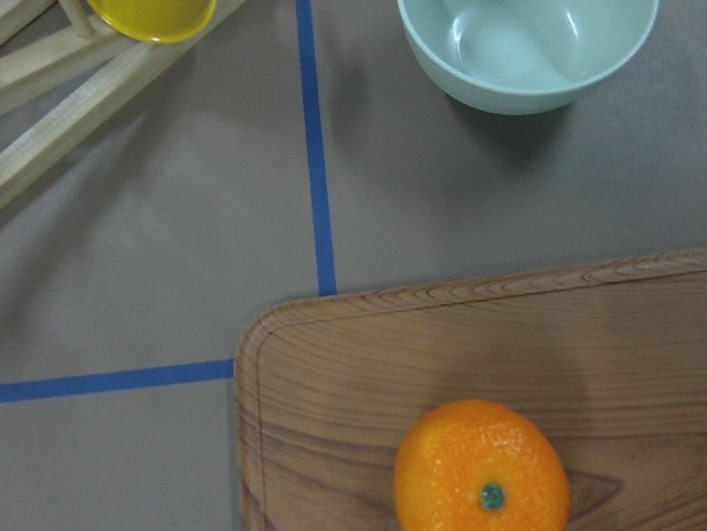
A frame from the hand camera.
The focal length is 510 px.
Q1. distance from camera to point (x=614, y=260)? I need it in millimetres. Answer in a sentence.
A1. The depth of point (x=614, y=260) is 280 millimetres.

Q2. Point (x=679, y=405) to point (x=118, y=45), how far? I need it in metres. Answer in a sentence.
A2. distance from point (x=679, y=405) to point (x=118, y=45) is roughly 0.360 metres

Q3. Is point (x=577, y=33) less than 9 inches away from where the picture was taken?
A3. No.

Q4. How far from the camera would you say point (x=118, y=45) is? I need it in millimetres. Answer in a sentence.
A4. From the lens, point (x=118, y=45) is about 298 millimetres away.

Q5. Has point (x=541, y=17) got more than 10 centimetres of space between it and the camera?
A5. Yes.

